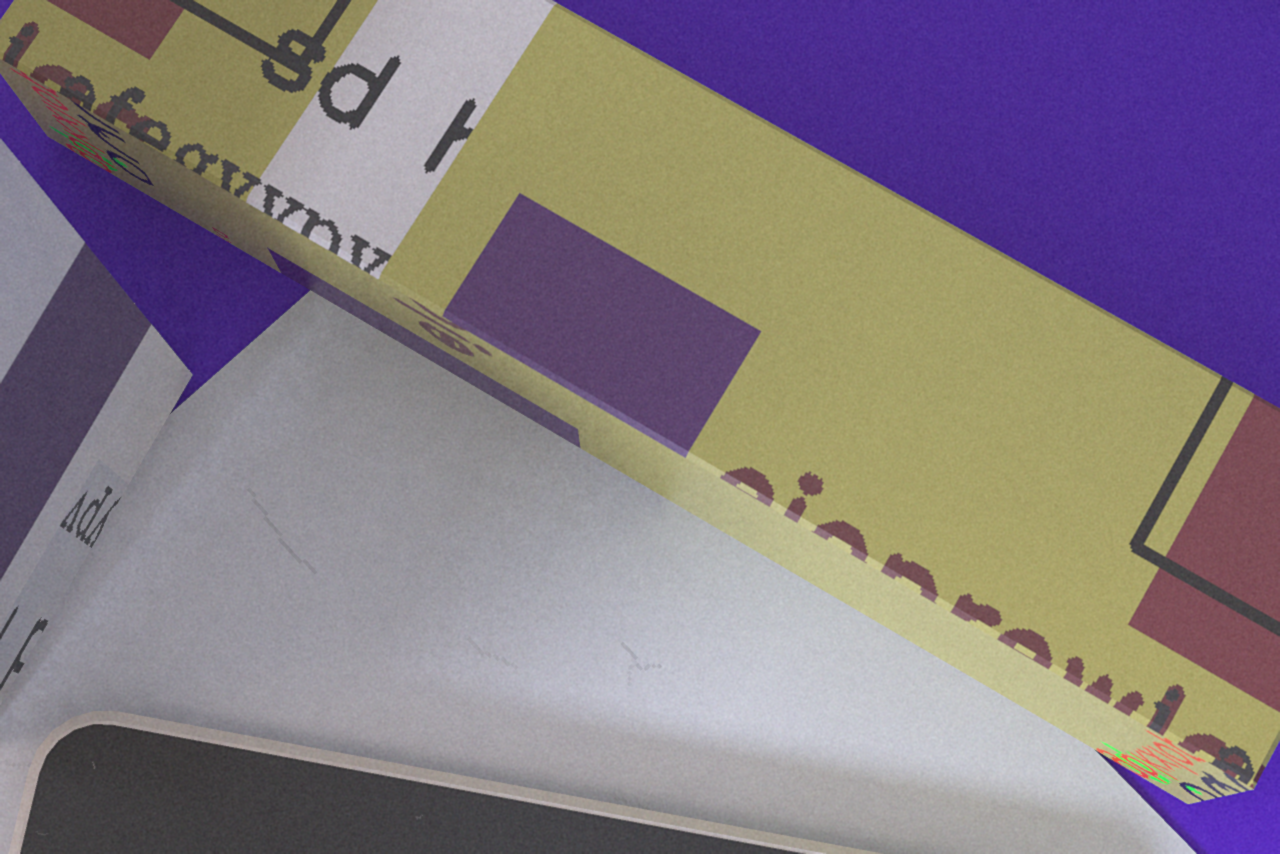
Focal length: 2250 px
Question: Guess how far pixel <146, 148> is from the lens. Answer in a sentence.
Answer: Judging by eye, pixel <146, 148> is 305 millimeters from the camera.

Question: So how far away from us is pixel <928, 595> in this picture? Answer in a sentence.
Answer: The range from the camera to pixel <928, 595> is 289 millimeters.

Question: What's the as-the-crow-flies distance from pixel <797, 181> to pixel <1093, 316>? Answer in a sentence.
Answer: From pixel <797, 181> to pixel <1093, 316> it is 43 millimeters.

Question: What distance is there between pixel <928, 595> and pixel <296, 805>? Answer in a sentence.
Answer: The segment joining pixel <928, 595> and pixel <296, 805> has a length of 92 millimeters.

Question: Could you estimate how far pixel <797, 181> is from the camera? Answer in a sentence.
Answer: Pixel <797, 181> has a depth from the camera of 301 millimeters.

Question: What's the distance to pixel <891, 536> from the camera position? Answer in a sentence.
Answer: The camera's distance to pixel <891, 536> comes out to 290 millimeters.

